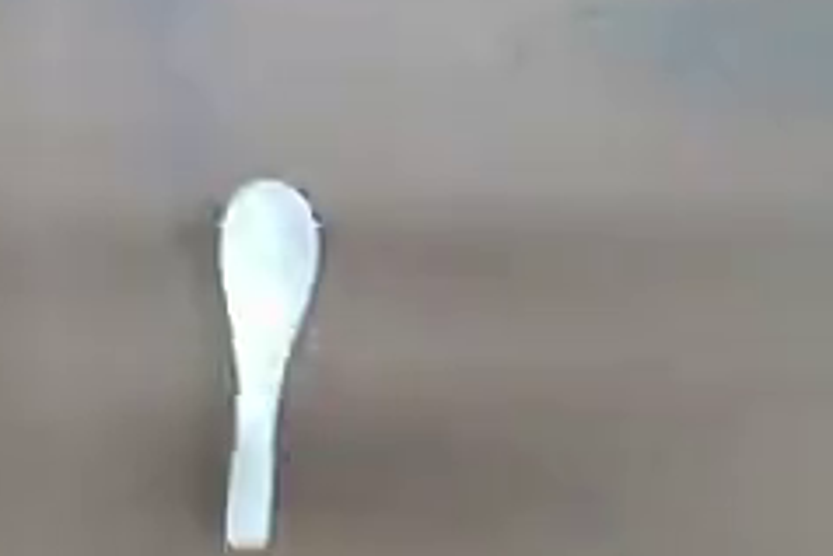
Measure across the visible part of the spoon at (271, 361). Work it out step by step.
Real span ≈ 14.4 cm
Edge pixels: (271, 180), (271, 543)
Span in pixels = 543 - 180 = 363 px
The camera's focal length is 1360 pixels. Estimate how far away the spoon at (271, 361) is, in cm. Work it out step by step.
Depth = focal length * real span / span in pixels = 1360 * 14.4 / 363 = 54.0 cm
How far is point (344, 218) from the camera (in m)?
0.51
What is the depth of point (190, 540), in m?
0.54
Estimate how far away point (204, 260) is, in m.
0.52
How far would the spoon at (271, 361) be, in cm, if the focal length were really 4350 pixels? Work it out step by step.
Depth = focal length * real span / span in pixels = 4350 * 14.4 / 363 = 172.6 cm
